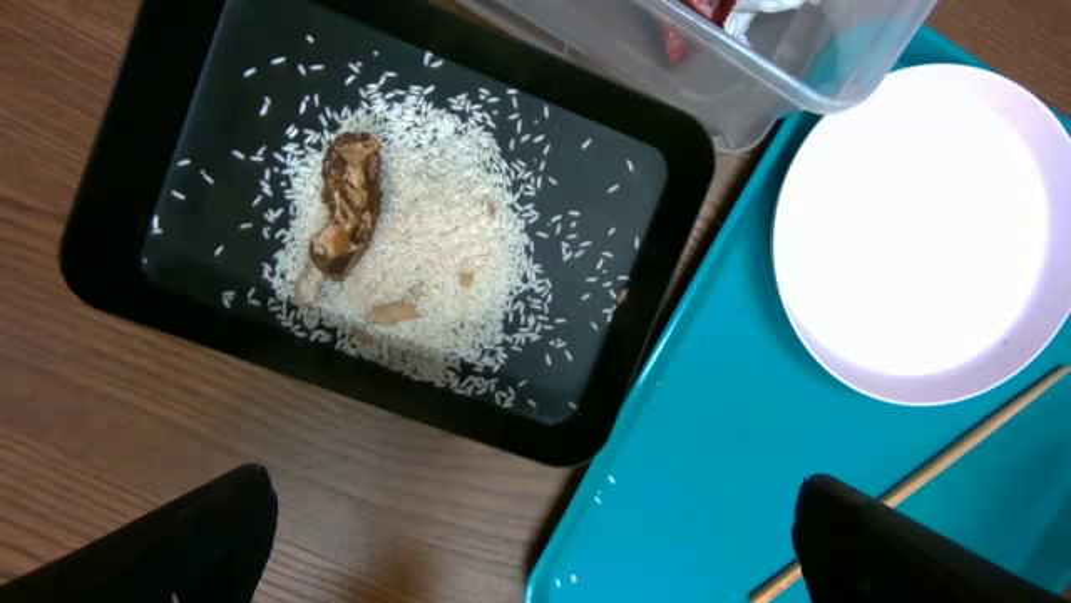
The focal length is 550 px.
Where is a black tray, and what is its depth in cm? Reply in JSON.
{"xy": [203, 159], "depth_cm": 27.9}
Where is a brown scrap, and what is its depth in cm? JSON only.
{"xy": [347, 200], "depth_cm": 26.3}
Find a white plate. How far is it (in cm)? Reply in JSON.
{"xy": [912, 237], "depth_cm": 31.2}
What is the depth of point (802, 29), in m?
0.29
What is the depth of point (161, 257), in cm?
28.3
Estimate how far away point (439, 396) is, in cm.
30.0
